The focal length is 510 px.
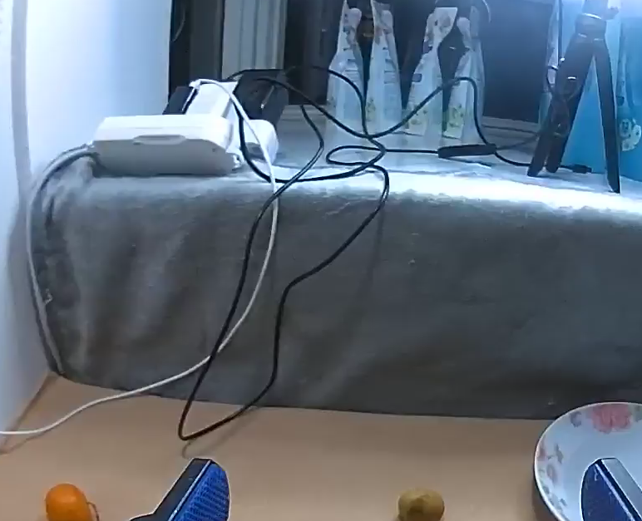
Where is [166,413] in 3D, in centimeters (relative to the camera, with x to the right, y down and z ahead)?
(-13.8, 12.8, 41.8)

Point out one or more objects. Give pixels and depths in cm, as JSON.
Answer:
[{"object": "power strip", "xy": [166, 148], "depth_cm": 39.0}, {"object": "small mandarin", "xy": [68, 509], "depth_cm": 28.0}]

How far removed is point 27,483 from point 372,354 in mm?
302

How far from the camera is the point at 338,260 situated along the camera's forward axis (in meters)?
0.377

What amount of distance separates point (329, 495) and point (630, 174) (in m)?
0.539

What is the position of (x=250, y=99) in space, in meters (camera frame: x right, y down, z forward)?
(-0.065, -0.142, 0.435)

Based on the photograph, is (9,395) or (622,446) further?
(9,395)

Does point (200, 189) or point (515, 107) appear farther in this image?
point (515, 107)

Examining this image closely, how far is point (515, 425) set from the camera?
1.293ft

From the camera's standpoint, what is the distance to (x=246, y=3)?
0.987m

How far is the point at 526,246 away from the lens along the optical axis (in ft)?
1.149

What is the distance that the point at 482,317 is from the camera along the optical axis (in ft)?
1.229

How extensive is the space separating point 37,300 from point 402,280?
318 mm

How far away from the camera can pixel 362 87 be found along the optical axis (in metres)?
0.817

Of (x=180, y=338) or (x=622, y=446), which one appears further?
(x=180, y=338)

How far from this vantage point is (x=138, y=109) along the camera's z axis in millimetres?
588

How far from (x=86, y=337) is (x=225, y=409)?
5.71 inches

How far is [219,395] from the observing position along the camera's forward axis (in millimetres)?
436
